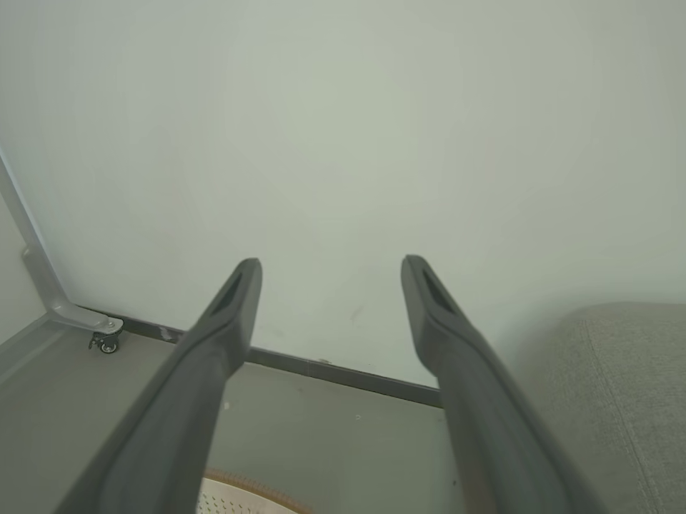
Looking from the camera, how much further away is the small caster at pixel (x=105, y=341) than the surface at (x=378, y=88)? Measure in inches. Roughly is fine. Number only. 14
Looking from the camera, how much further away is the surface at (x=121, y=276) than the surface at (x=413, y=83)? Measure in inches. Roughly is fine. Number only. 13
Looking from the camera, how much further away is the surface at (x=250, y=183) than the surface at (x=396, y=105)? Measure in inches. Roughly is fine. Number only. 4
Looking from the camera, how much further away is the surface at (x=53, y=348) than the surface at (x=527, y=179)? Measure in inches. Roughly is fine. Number only. 14
Now find how far the small caster at pixel (x=105, y=341) is from the surface at (x=378, y=88). Measure in inches. Roughly is fine. Number only. 31
Distance of the surface at (x=53, y=348) relative to the surface at (x=121, y=276)? Measure in inches. Roughly is fine. Number only. 11
